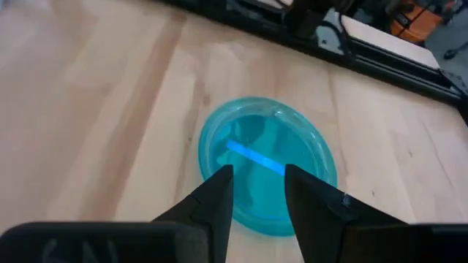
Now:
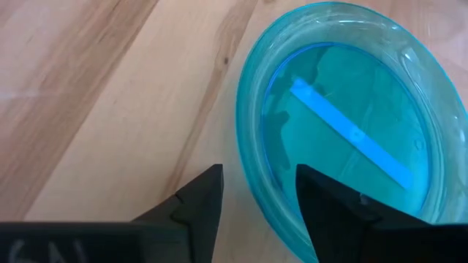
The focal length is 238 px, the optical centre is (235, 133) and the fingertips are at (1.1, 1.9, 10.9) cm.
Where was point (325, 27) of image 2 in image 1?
[239, 109]
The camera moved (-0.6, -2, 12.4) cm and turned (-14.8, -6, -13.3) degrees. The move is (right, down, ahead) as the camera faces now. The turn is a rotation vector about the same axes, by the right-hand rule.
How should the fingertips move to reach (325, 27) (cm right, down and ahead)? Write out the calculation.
Match in image 1: (239, 109)
Lens distortion: small
Corrected for the turn = (239, 109) rotated by (14.8, 6, 13.3) degrees = (278, 49)
Shift in x = 278 - 325 = -47 px
Pixels from centre = 278 - 235 = 43 px
Depth = (focal length · move right - pixels from centre · move ahead) / shift = (238 · (-0.6) - 43 · 12.4) / (-47) = (-142.8 - 533.2) / (-47) = -676 / (-47) = 14.4 cm
Right of the camera = (x - centre x) · depth / focal length = (325 - 235) · 14.4 / 238 = 5.4 cm
Down from the camera = (y - centre y) · depth / focal length = (27 - 133) · 14.4 / 238 = -6.4 cm
Offset = (right, down, depth) - fingertips = (5.4, -6.4, 14.4) - (1.1, 1.9, 10.9) = (4.3, -8.3, 3.5) cm
Would closing now pinch that exact spot? no
